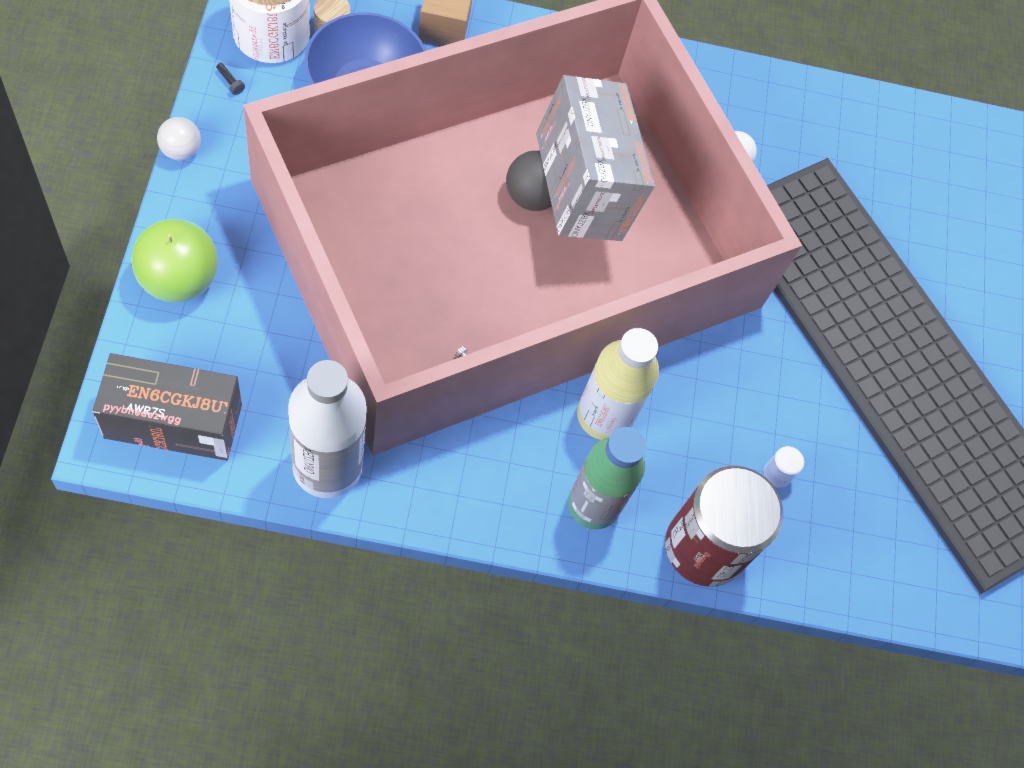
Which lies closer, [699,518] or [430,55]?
[699,518]

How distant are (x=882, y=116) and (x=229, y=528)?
1.12 m

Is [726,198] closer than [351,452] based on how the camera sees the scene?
No

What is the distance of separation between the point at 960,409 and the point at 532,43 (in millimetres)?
523

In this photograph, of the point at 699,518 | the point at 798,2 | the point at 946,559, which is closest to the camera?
the point at 699,518

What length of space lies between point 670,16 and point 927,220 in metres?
1.27

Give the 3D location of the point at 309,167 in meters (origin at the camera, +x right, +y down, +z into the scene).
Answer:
(-0.192, -0.205, 1.270)

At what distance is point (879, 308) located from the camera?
1277mm

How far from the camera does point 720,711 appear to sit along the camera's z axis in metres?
1.98

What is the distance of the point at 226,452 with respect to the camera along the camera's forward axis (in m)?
1.14

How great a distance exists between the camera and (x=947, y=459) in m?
1.22

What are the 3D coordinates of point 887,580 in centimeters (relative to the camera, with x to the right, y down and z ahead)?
(33.1, 17.3, 118.5)

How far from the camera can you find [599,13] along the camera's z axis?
1251 millimetres

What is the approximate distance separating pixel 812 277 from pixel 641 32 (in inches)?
11.26

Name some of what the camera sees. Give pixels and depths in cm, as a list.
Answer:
- ball [179,138]: 123.4 cm
- cube [444,21]: 132.3 cm

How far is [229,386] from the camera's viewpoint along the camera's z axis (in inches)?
43.83

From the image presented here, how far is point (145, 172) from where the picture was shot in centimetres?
222.4

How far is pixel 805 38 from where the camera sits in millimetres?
2513
